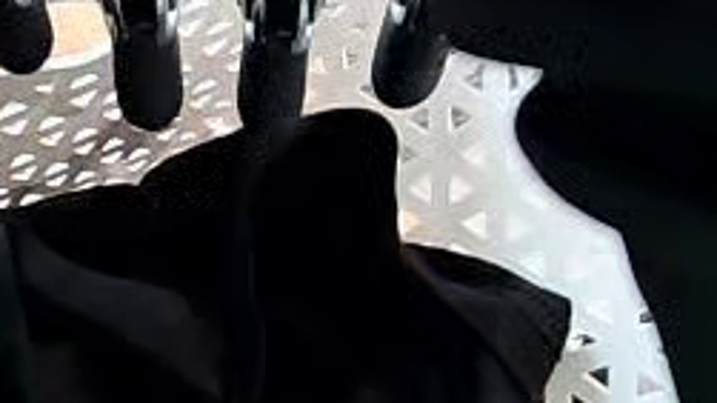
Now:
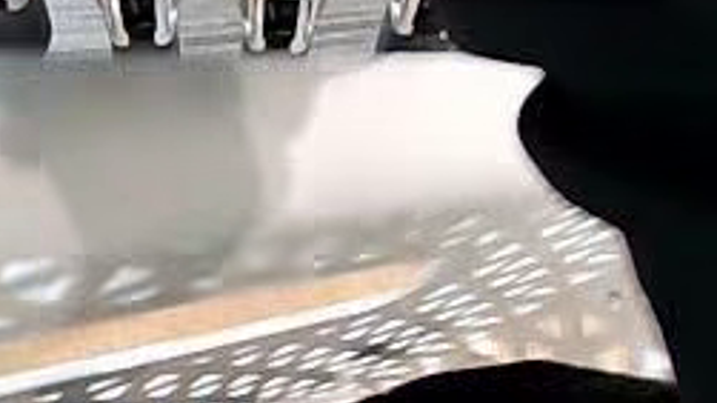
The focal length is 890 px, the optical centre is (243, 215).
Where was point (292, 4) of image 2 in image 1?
on the gripper
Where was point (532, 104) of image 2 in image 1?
on the gripper
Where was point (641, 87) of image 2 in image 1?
on the gripper
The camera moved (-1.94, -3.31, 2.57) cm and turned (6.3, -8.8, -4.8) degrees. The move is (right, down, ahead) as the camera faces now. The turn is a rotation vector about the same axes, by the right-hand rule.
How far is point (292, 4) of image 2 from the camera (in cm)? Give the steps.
Same point in image 1: it moves with the camera, so can't triangulate
Depth by eye ≈ 14.9 cm
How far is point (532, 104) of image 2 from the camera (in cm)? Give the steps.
Same point in image 1: it moves with the camera, so can't triangulate
Depth by eye ≈ 7.9 cm
